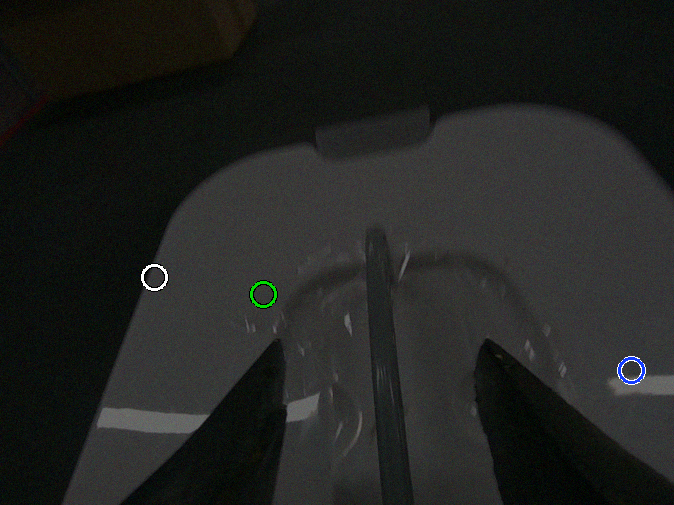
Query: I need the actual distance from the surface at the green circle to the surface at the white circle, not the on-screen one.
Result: 5.9 centimeters
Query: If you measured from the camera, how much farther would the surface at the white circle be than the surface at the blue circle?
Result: 7.2 centimeters
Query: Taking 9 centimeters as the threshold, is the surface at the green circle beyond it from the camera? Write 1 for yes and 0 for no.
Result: 1
